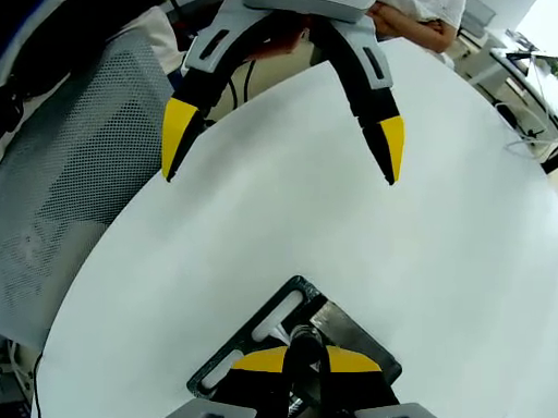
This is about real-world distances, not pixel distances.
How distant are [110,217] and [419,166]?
1.286 feet

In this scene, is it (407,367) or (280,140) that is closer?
(407,367)

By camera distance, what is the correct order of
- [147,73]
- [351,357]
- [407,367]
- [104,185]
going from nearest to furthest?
[351,357], [407,367], [147,73], [104,185]

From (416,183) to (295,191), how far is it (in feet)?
0.432

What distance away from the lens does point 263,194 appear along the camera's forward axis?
0.212m

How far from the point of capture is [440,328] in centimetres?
16.0

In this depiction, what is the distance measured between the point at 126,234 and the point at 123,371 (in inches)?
5.68

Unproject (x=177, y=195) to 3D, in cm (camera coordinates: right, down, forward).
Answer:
(-10.2, -1.6, 21.5)

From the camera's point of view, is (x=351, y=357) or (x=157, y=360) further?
(x=157, y=360)

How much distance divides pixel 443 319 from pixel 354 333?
0.116 meters

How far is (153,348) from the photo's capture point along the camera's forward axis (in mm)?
162

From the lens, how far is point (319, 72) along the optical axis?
0.915ft

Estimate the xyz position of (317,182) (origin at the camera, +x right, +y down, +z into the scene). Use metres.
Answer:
(0.036, -0.026, 0.216)

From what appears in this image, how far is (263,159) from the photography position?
0.226 m

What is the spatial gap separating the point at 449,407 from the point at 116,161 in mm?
474

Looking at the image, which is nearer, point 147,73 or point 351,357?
point 351,357

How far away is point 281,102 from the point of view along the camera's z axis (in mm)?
255

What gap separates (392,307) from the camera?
0.172 metres

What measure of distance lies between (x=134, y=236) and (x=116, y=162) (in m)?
0.099

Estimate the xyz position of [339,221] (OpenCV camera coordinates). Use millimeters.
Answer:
(54, 11, 201)

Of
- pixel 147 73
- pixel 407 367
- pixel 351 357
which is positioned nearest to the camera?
pixel 351 357

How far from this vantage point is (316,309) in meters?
0.143

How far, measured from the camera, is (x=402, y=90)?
0.272 metres
